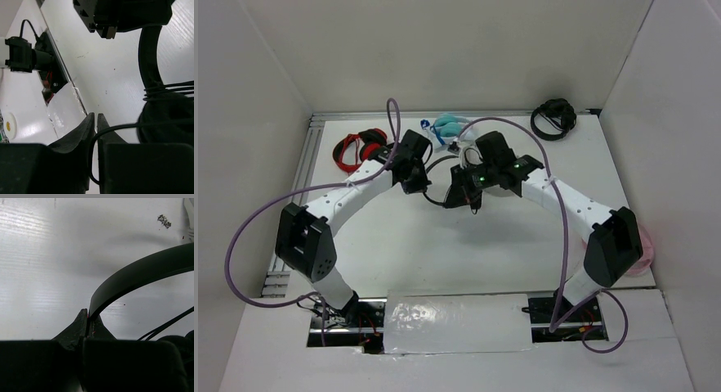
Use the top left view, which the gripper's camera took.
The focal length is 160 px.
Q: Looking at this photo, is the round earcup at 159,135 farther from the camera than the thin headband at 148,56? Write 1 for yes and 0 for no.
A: 0
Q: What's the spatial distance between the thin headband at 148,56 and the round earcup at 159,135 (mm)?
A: approximately 83 mm
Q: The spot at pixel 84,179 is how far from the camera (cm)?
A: approximately 6.7 cm
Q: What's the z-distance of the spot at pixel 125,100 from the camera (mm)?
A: approximately 346 mm
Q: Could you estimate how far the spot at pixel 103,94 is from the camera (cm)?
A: approximately 38.4 cm
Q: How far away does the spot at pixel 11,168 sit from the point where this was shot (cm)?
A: approximately 3.1 cm
